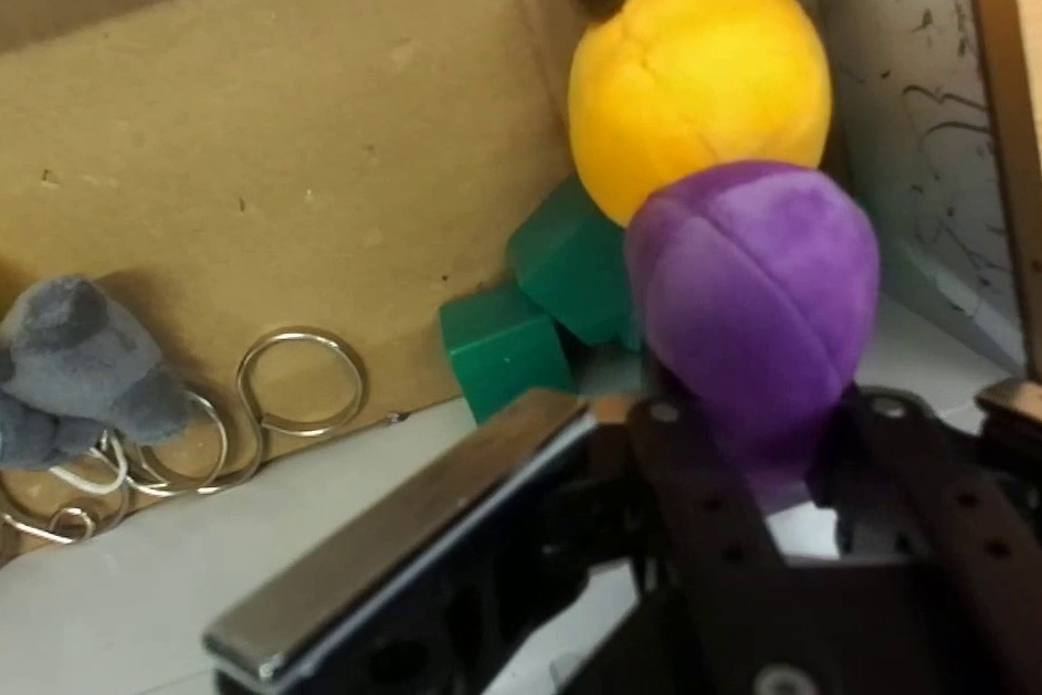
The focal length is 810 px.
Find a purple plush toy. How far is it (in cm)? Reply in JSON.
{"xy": [751, 243], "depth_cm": 13.1}
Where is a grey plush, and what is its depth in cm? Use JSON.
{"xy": [74, 359], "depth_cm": 21.2}
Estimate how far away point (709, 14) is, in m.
0.175
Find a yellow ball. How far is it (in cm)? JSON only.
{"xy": [697, 83], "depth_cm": 17.3}
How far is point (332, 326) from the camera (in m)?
0.252
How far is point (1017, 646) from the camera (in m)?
0.074
